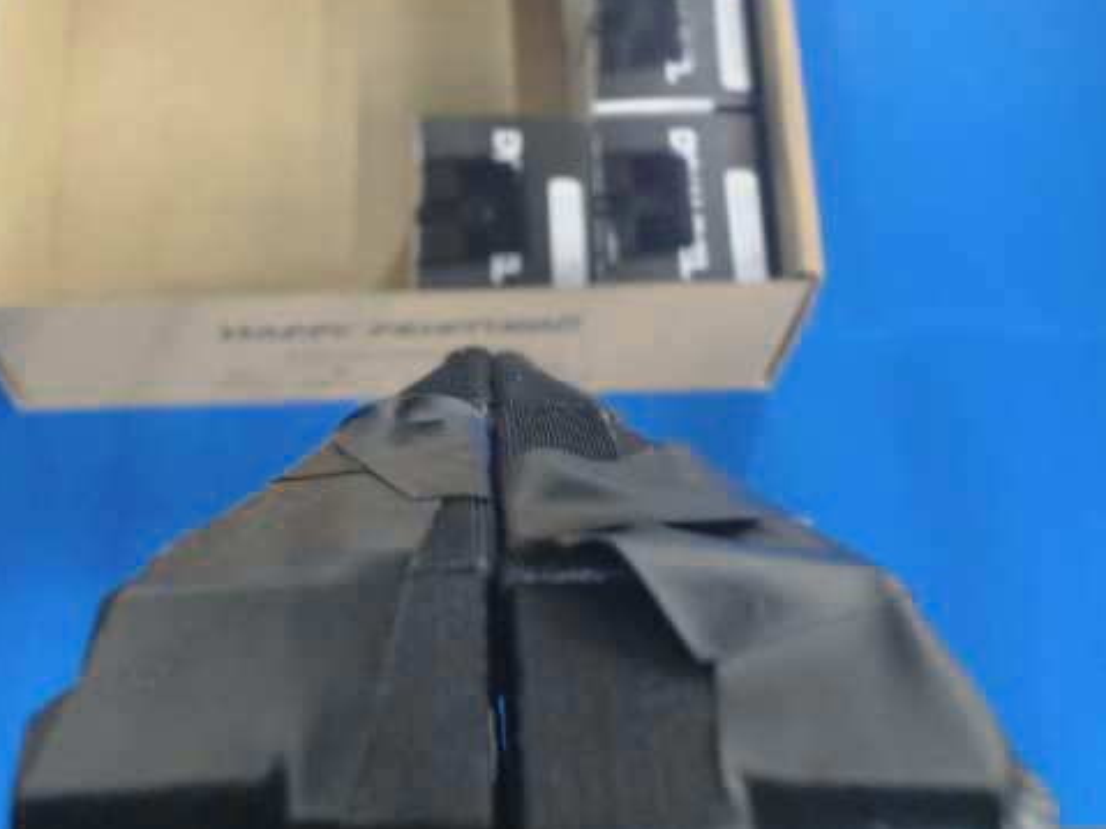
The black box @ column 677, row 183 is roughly 2 inches across.
